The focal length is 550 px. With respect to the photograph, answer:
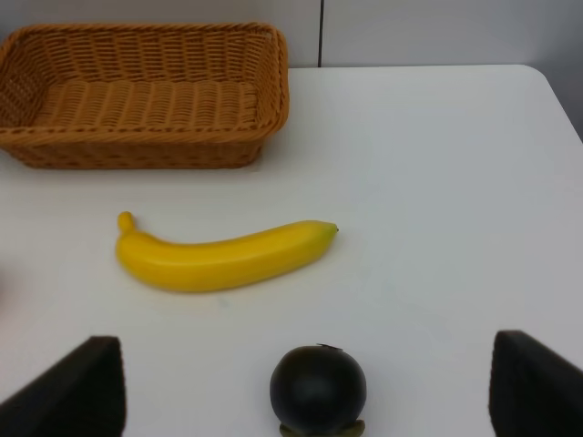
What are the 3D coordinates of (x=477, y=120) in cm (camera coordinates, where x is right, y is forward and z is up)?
(20.3, 60.1, 11.1)

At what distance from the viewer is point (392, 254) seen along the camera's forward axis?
47.3 cm

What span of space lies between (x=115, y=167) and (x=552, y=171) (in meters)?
0.427

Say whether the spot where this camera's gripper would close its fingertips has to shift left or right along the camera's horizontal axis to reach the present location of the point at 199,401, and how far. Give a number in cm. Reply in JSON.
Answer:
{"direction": "left", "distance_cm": 6.8}

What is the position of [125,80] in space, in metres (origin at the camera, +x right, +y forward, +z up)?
(-0.193, 0.644, 0.165)

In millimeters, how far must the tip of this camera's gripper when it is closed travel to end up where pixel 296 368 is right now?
232

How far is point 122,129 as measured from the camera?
0.479 metres

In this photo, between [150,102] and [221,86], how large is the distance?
0.082 m

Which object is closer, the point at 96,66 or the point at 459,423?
the point at 459,423

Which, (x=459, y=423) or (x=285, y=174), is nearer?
(x=459, y=423)

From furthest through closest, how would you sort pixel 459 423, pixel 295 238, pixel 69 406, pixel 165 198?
pixel 165 198 > pixel 295 238 > pixel 459 423 > pixel 69 406

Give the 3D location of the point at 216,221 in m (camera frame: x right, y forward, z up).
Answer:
(-0.068, 0.499, 0.001)

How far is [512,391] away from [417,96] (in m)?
0.563

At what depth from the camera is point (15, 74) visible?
0.578 metres

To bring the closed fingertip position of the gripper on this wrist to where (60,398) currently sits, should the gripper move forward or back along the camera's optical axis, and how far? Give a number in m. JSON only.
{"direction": "back", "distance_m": 0.028}

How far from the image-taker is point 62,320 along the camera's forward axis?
42.9cm

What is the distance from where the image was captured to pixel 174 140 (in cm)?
47.5

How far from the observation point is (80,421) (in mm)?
98

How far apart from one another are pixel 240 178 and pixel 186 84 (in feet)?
0.562

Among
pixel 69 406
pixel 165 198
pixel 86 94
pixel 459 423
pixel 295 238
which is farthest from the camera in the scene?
pixel 86 94

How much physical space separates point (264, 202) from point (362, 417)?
219mm

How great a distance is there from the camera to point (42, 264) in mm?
466

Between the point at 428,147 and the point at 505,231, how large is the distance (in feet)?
0.417

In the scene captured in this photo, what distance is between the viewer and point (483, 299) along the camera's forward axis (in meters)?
0.441

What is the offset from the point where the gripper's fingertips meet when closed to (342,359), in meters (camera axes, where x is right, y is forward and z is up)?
(0.028, 0.232, -0.057)

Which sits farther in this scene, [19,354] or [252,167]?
[252,167]

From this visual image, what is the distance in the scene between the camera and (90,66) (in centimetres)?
63.3
